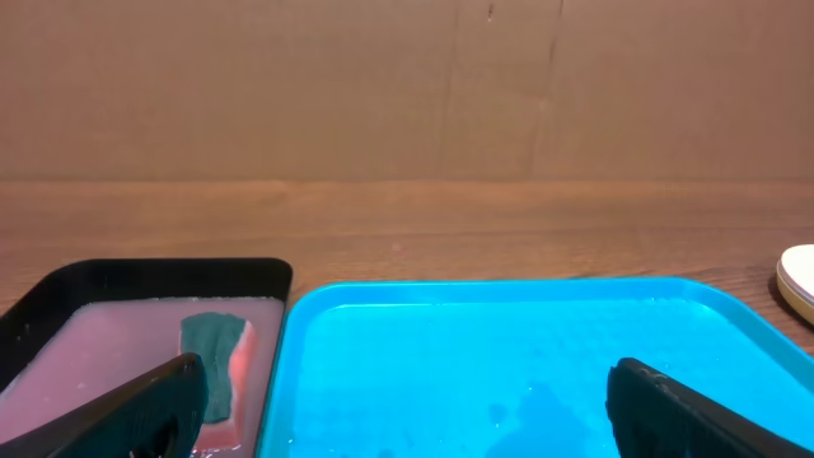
Prompt: How far to the left or right of where the gripper is pointing is the sponge at pixel (219, 336)?
Response: 5.2 inches to the left

Prompt: How far is it from the fingertips to the small tray at pixel (430, 369)?
Response: 8.8 inches

Prompt: How far ahead of your fingertips is the sponge at pixel (219, 336), counting only the way the gripper faces?
Response: 6.0 inches

